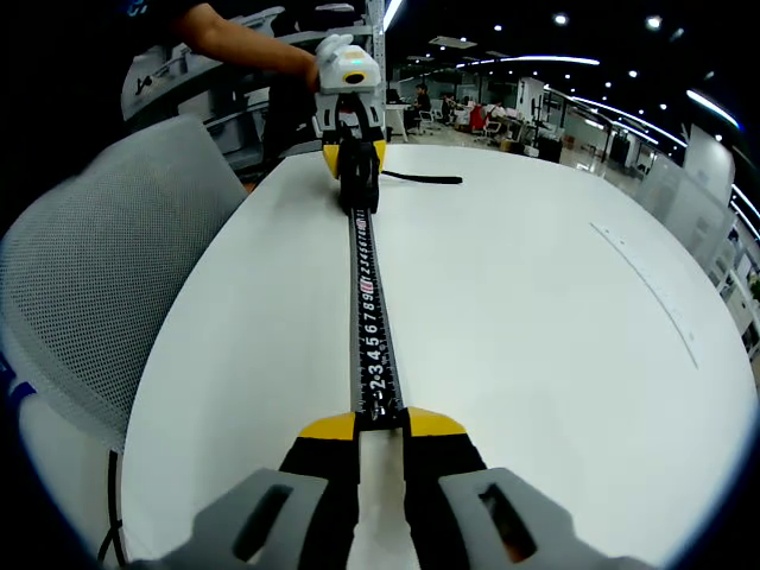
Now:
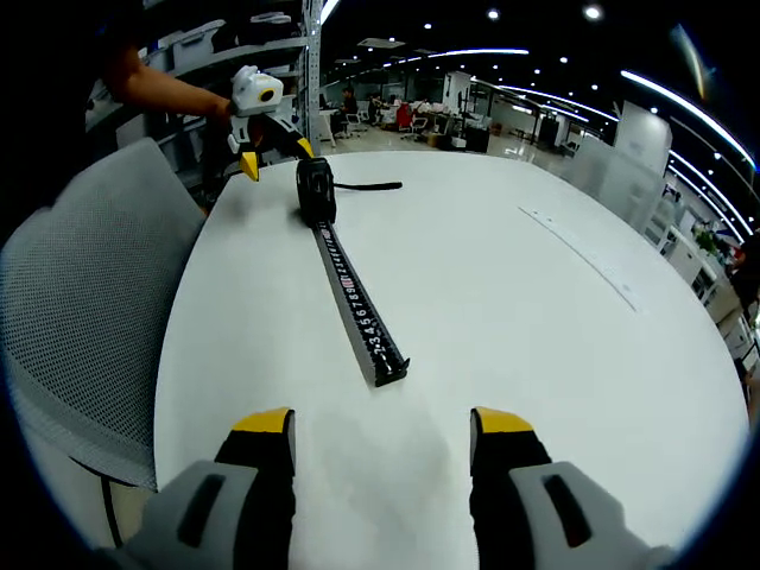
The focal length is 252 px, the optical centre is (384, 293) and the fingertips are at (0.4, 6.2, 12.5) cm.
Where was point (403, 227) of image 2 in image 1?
[455, 228]
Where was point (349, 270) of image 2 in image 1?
[373, 269]
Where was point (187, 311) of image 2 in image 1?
[199, 288]
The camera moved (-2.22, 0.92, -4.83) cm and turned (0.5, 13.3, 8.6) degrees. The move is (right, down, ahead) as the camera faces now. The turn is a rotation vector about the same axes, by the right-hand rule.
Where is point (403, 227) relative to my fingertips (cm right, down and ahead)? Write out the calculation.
Same point in image 1: (455, 228)
Lens distortion: too large to triangulate
Depth ≈ 33.3 cm
Right of the camera ≈ 2.5 cm
Down from the camera ≈ -8.9 cm
Offset = (right, down, depth) - fingertips = (2.5, -8.9, 33.3) - (0.4, 6.2, 12.5) = (2.1, -15.1, 20.8) cm
Would the fingertips close on that exact spot? no
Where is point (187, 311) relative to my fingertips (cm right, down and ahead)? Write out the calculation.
Same point in image 1: (199, 288)
Lens distortion: large, but it has little effect on this depth
Without the rotation = (199, 288) rotated by (-0.5, -13.3, -8.6) degrees = (90, 329)
Shift in x = 90 - 187 = -97 px
Pixels from centre = 90 - 384 = -294 px
Depth = (focal length · move right - pixels from centre · move ahead) / shift = (252 · (-2.22) - (-294) · (-4.83)) / (-97) = (-559.44 - 1420.02) / (-97) = -1979.46 / (-97) = 20.4 cm
Right of the camera ≈ -20.8 cm
Down from the camera ≈ 2.0 cm
Offset = (right, down, depth) - fingertips = (-20.8, 2.0, 20.4) - (0.4, 6.2, 12.5) = (-21.2, -4.2, 7.9) cm
Would the fingertips close on that exact spot? no
